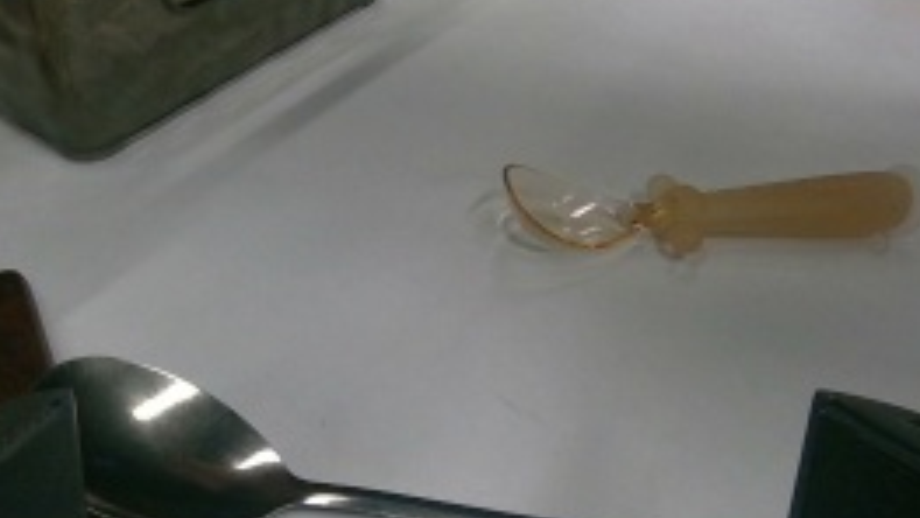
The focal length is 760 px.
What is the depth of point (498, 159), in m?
0.233
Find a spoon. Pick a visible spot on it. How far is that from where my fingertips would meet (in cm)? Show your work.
Where the fingertips would meet: at (432, 418), depth ≈ 11.4 cm
Spoon: at (855, 204), depth ≈ 21.8 cm
Forward = object depth - fingertip depth = 21.8 - 11.4 = 10.4 cm
Right of the fingertips ≈ 13.1 cm
Down from the fingertips ≈ -5.5 cm
Total distance = √(forward² + right² + down²) = √(10.4² + 13.1² + (-5.5)²) = 17.6 cm
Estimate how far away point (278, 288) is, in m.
0.189
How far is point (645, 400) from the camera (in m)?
0.178
